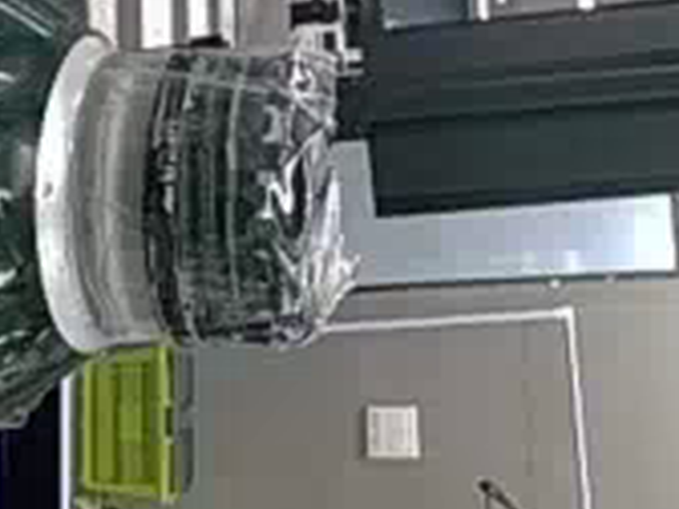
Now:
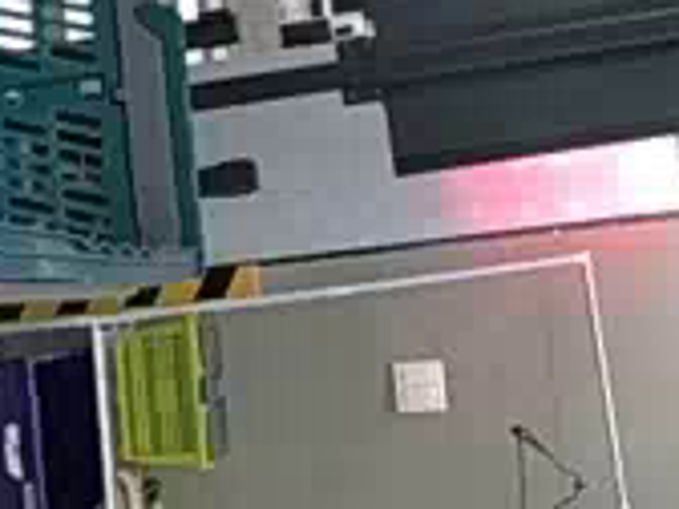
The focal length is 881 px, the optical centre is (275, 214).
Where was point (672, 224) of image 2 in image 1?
[670, 283]
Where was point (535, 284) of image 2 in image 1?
[518, 336]
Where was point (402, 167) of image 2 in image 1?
[383, 207]
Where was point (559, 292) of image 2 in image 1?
[542, 346]
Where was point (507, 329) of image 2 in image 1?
[486, 380]
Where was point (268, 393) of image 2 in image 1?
[239, 428]
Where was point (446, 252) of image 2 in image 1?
[430, 296]
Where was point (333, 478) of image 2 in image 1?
out of view
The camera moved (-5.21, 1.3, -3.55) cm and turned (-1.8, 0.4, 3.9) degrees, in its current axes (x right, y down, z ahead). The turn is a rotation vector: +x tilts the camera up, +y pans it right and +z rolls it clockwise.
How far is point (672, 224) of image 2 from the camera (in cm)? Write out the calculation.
In image 1: (670, 283)
Lens distortion: small
Corrected for the turn = (670, 283) rotated by (1.8, -0.4, -3.9) degrees = (665, 228)
Shift in x = 665 - 672 = -7 px, too small to triangulate
Depth by eye ≈ 211.3 cm
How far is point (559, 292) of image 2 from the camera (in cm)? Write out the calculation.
In image 1: (542, 346)
Lens distortion: small
Corrected for the turn = (542, 346) rotated by (1.8, -0.4, -3.9) degrees = (542, 299)
Shift in x = 542 - 559 = -17 px
Pixels from centre = 542 - 275 = 267 px
Depth = (focal length * move right - pixels from centre * move ahead) / shift = (881 * (-5.21) - 267 * (-3.55)) / (-17) = (-4590.01 - (-947.85)) / (-17) = -3642.16 / (-17) = 214.2 cm
